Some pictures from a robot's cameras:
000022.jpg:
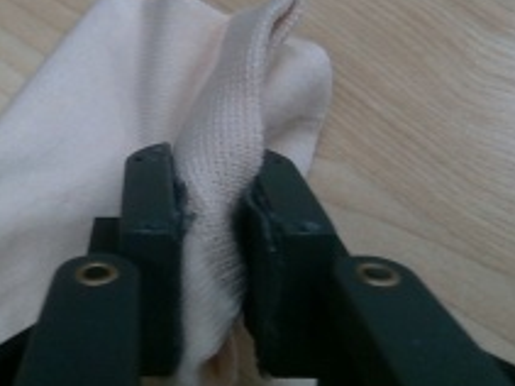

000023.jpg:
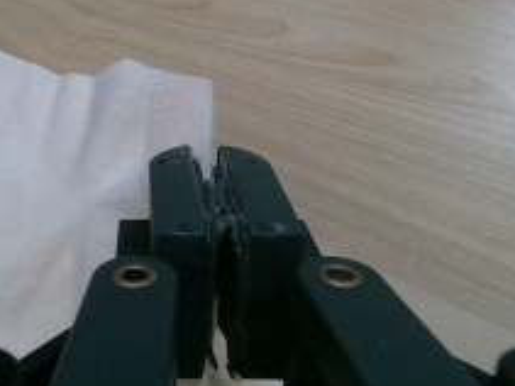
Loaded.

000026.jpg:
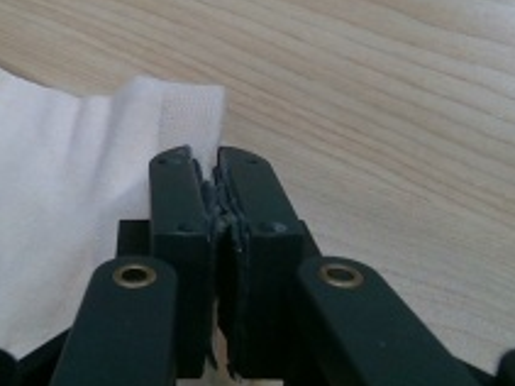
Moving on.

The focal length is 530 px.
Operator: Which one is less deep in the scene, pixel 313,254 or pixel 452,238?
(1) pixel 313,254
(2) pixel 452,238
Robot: (1)
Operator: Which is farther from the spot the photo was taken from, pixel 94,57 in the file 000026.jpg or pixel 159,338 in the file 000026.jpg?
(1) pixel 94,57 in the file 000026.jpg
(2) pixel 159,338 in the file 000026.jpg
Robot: (1)
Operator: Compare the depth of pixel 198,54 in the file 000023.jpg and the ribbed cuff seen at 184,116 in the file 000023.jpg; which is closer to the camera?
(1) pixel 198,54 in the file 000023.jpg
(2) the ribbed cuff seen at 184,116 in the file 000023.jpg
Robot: (2)
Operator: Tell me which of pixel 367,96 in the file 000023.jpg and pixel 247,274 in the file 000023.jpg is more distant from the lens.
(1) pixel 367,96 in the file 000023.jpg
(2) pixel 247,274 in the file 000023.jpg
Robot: (1)
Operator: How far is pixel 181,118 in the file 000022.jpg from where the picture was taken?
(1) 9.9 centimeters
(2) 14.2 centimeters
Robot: (1)
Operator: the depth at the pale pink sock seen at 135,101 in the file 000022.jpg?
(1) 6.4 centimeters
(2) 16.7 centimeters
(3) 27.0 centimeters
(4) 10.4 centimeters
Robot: (4)
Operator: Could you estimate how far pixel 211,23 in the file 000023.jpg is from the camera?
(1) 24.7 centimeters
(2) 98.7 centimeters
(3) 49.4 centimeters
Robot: (1)
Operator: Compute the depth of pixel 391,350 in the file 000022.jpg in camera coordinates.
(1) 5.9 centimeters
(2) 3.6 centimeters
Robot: (1)
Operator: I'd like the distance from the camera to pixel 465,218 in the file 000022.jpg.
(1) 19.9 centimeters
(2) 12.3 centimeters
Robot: (2)
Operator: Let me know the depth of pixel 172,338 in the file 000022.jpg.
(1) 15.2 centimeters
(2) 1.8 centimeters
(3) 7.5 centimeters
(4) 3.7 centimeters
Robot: (3)
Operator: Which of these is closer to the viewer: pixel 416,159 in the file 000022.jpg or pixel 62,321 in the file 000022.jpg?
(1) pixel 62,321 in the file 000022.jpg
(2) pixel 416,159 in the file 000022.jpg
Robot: (1)
